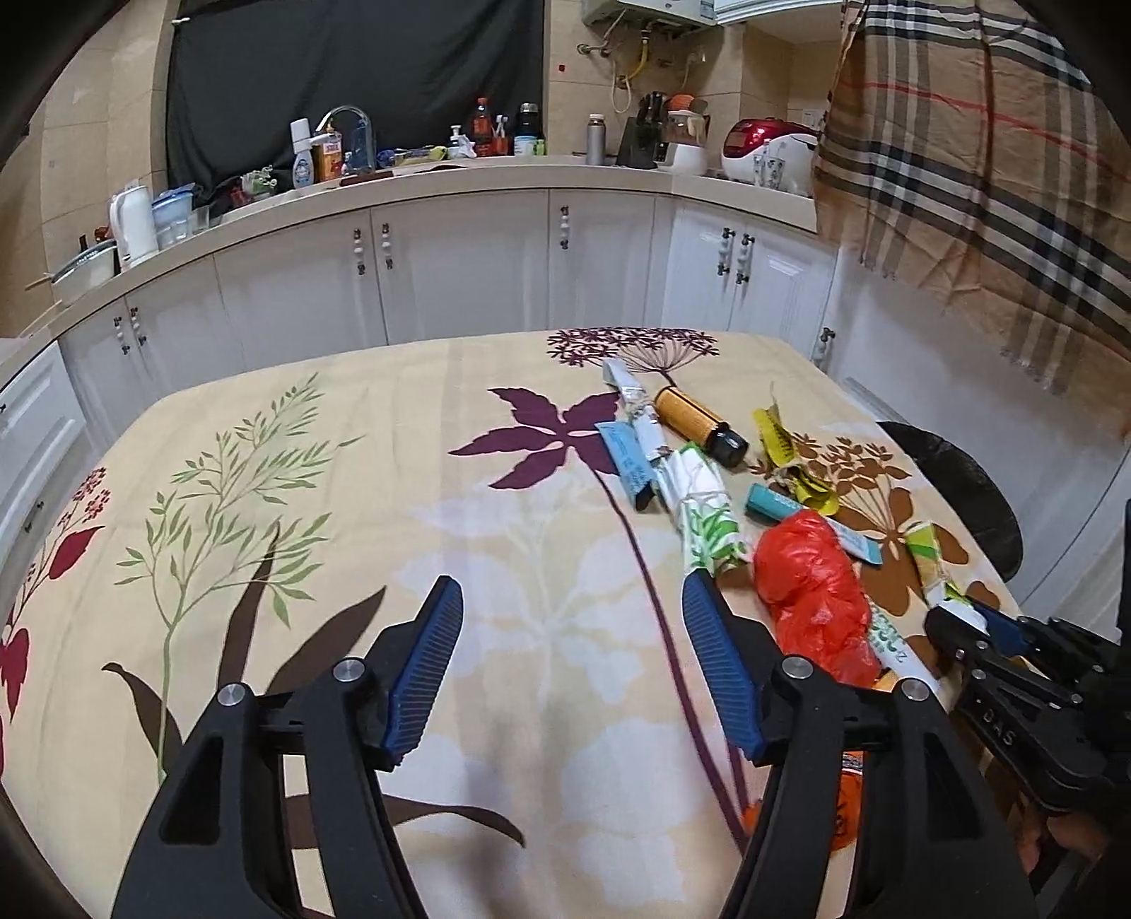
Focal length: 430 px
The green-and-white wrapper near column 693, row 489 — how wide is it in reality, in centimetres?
2.9 centimetres
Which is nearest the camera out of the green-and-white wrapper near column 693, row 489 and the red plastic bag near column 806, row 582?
The red plastic bag
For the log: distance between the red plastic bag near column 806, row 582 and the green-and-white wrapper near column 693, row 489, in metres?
0.076 metres
